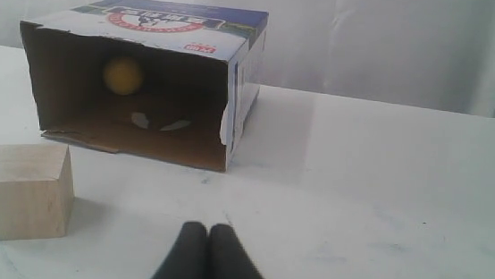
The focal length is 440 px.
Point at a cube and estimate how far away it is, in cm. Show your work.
Location: (28, 190)
Endpoints: (26, 144), (28, 239)
Size in the image = sqrt((28 - 26)^2 + (239 - 144)^2) = 95 px
True size ≈ 8.1 cm
Depth = focal length * true size / size in the image = 440 * 8.1 / 95 = 37.5 cm
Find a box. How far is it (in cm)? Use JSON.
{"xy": [192, 33], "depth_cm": 46.5}
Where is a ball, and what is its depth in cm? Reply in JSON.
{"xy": [121, 75], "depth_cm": 60.4}
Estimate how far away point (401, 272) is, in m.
0.356
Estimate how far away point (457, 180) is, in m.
0.479
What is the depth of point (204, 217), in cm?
40.9
